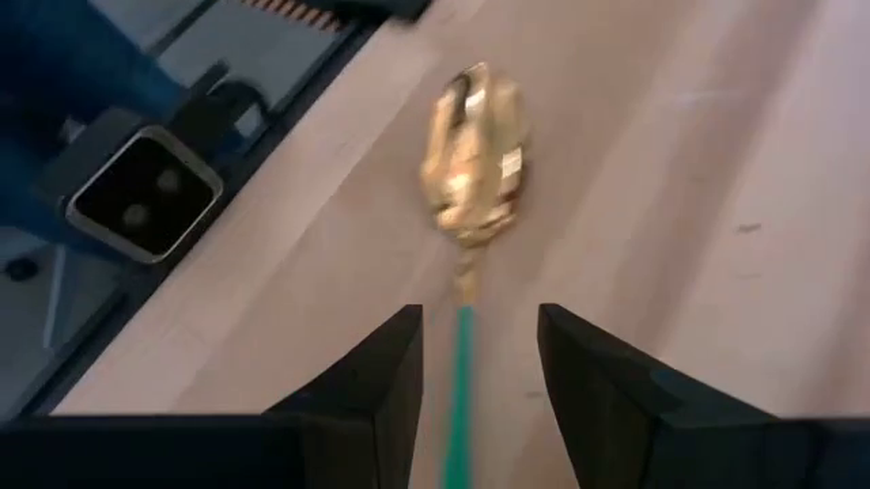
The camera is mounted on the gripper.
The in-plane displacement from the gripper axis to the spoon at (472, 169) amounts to 2 millimetres to the right and 25 millimetres up.
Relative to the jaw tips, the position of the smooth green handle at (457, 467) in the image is lower.
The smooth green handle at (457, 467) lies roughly 56 millimetres from the fingertips.
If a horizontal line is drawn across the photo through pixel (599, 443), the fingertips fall above it.
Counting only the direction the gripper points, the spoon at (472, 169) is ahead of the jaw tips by 67 millimetres.
